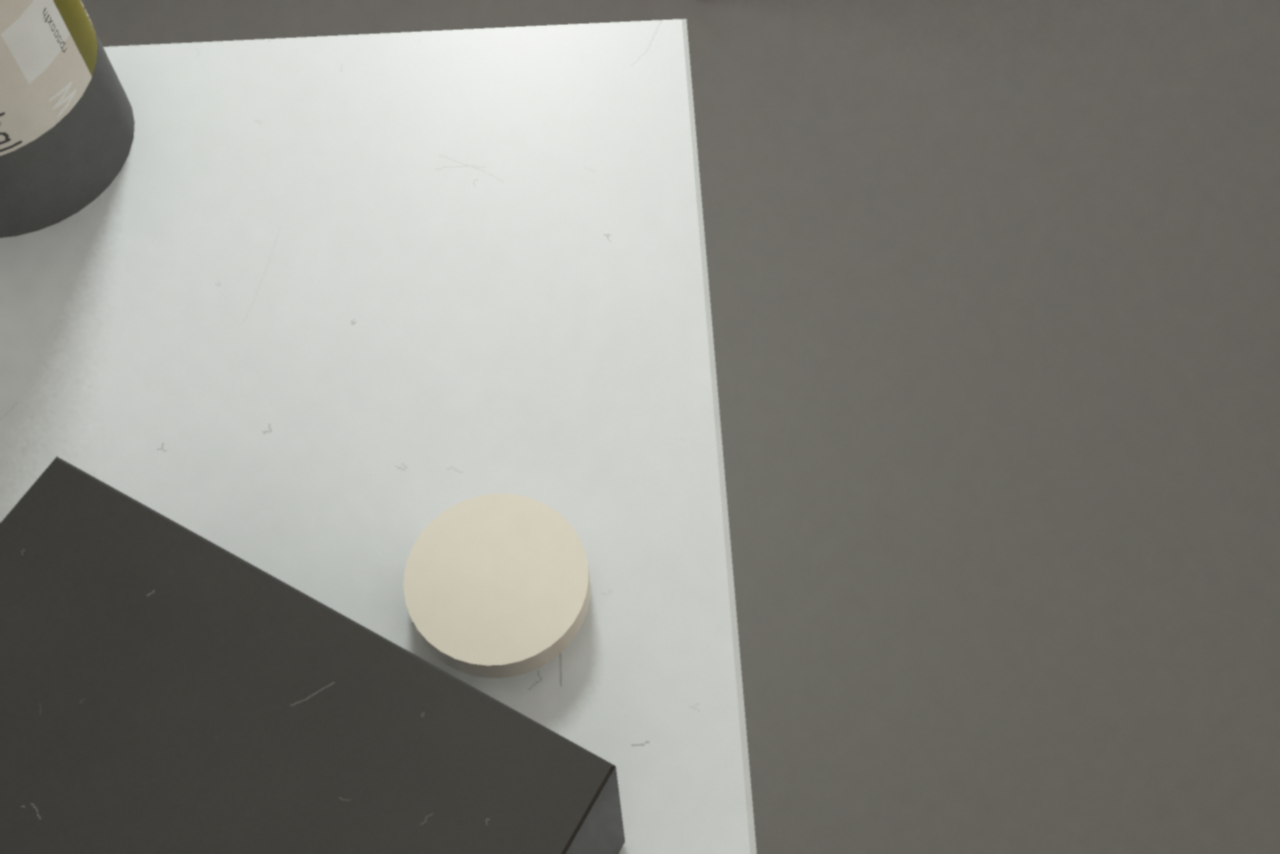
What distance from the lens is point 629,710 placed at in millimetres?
421

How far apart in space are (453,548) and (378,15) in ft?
4.542

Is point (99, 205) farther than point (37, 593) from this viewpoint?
Yes

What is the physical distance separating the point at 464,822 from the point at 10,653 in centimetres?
12.1

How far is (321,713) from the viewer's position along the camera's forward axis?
1.114 feet

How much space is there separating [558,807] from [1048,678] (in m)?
1.039

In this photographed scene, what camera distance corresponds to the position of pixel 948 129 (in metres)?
1.590

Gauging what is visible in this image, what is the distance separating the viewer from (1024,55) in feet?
5.382

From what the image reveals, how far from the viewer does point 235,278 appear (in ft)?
1.638

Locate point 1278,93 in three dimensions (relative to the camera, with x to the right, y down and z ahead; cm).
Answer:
(72.2, -37.7, 160.6)

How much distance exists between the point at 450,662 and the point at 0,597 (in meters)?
0.127

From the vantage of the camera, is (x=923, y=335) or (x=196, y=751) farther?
(x=923, y=335)

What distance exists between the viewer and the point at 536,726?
33.7cm

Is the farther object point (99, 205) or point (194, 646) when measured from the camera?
point (99, 205)

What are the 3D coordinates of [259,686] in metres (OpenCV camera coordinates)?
(-0.092, 0.063, 0.343)

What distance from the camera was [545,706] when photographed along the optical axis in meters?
0.422

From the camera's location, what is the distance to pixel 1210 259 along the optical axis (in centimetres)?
149.8

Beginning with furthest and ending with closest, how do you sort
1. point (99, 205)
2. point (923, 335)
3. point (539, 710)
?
1. point (923, 335)
2. point (99, 205)
3. point (539, 710)

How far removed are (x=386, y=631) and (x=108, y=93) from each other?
225 millimetres

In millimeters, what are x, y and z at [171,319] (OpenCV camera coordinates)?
(-162, -37, 491)

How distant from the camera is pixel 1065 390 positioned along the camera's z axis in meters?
1.425

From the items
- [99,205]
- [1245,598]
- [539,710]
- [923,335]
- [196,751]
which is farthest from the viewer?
[923,335]

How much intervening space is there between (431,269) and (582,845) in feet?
0.758
